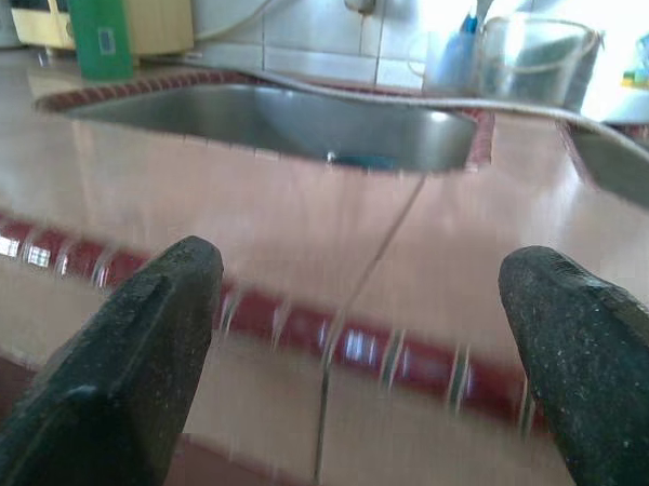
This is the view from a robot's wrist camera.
[INFO] the point at x=107, y=306 distance to camera (cm): 6.9
[INFO] spatial distance the point at x=163, y=374 to the point at x=423, y=116 (cm): 54.4
[INFO] the point at x=423, y=116 distance from viewpoint (cm): 55.7
